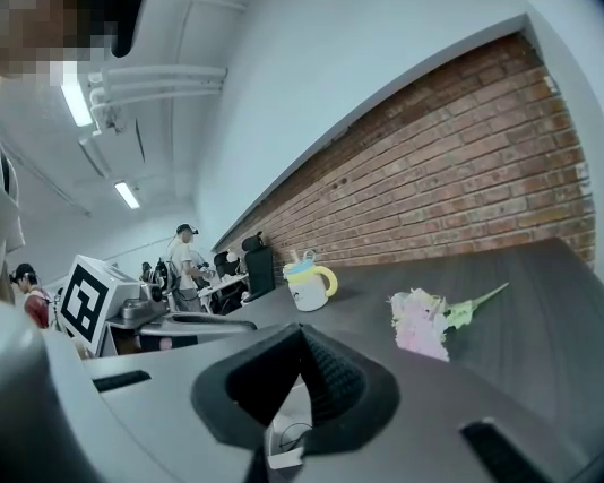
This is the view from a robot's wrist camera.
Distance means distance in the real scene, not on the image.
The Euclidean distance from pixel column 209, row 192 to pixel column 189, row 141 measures 93 cm.
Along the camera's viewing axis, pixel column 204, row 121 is 197 cm out.
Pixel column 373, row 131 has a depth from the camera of 68 cm.
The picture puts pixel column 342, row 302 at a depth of 52 cm.
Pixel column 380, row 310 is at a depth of 40 cm.
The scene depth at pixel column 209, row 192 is 253 cm.
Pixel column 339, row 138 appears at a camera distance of 82 cm.
